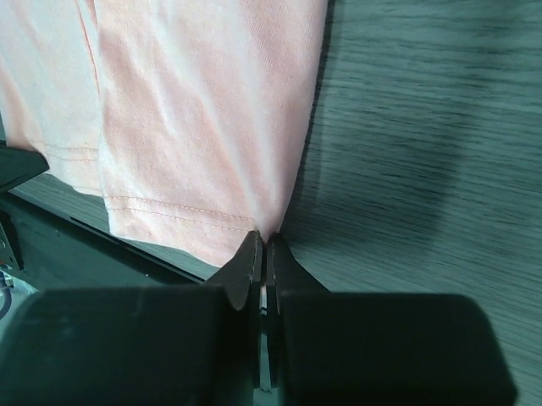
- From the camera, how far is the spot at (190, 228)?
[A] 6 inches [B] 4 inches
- [A]
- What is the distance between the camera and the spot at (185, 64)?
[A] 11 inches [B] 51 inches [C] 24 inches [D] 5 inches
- [D]
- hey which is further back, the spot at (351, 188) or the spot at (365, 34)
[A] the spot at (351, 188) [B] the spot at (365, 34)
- [A]
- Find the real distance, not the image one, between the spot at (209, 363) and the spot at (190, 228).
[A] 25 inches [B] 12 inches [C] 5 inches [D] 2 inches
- [C]
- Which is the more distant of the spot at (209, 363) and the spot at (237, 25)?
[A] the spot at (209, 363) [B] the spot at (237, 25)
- [B]
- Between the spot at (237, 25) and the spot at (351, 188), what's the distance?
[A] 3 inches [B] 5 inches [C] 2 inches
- [A]
